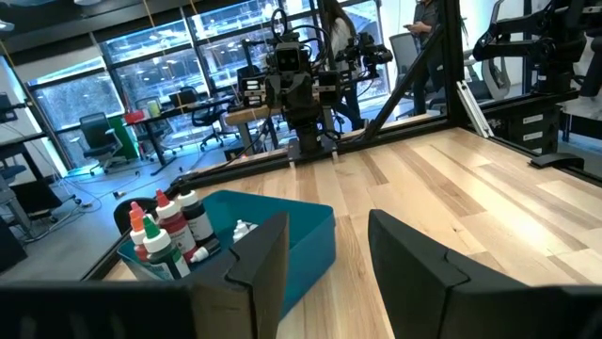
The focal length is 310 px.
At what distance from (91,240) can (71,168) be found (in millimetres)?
2498

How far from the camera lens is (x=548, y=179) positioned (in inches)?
17.24

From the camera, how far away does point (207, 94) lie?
4427mm

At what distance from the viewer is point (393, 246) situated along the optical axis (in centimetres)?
8.3

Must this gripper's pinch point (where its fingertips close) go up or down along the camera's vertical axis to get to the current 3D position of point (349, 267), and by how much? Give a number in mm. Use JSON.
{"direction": "down", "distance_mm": 97}

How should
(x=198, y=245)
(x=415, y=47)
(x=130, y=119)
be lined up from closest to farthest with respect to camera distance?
1. (x=198, y=245)
2. (x=415, y=47)
3. (x=130, y=119)

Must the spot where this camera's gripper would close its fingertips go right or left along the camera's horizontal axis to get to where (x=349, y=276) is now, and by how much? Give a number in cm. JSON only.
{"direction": "right", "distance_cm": 4.4}

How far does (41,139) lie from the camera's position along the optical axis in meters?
3.778

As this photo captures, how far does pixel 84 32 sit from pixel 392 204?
5.167m

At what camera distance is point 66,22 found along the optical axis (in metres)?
4.048

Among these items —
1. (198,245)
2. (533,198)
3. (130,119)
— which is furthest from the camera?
(130,119)

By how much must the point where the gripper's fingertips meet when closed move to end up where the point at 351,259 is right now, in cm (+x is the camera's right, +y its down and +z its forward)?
(5.1, 9.1, 27.4)

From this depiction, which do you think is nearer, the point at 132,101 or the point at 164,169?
the point at 164,169

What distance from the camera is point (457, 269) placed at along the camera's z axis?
0.064 meters

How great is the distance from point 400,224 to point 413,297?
0.024 metres

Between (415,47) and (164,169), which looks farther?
(164,169)

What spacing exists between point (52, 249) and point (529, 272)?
356.7 cm

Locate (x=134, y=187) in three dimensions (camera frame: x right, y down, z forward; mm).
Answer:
(-2007, 187, 3597)

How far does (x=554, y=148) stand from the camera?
75.4cm

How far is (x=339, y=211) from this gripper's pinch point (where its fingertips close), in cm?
39.9

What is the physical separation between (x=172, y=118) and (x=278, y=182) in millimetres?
4081

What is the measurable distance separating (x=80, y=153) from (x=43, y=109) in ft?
2.517

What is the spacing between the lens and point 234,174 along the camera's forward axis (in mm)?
780

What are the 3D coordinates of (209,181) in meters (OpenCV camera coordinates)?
(-0.243, 0.024, 0.790)

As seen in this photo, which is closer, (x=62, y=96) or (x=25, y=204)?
(x=25, y=204)

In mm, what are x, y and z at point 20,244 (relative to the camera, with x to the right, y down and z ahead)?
(-2557, 653, 2726)

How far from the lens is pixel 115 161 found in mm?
4632
